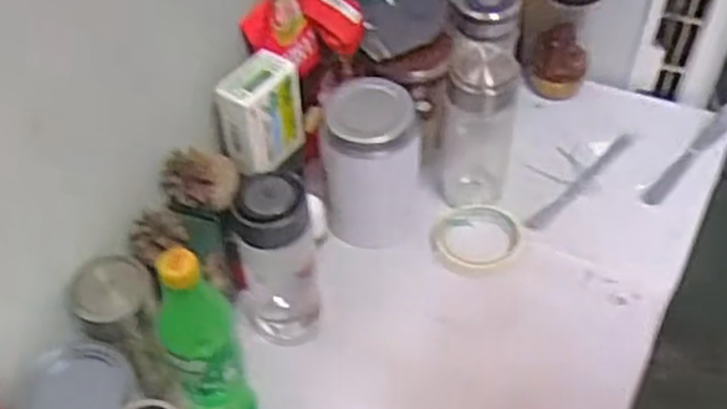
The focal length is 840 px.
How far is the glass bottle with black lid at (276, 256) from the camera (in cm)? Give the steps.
Opposite edges: (267, 173), (287, 343)
Physical size: about 15.6 cm
Size in pixels = sqrt((287 - 267)^2 + (343 - 173)^2) = 171 px
Distance = focal length * physical size / size in pixels = 840 * 15.6 / 171 = 76.6 cm
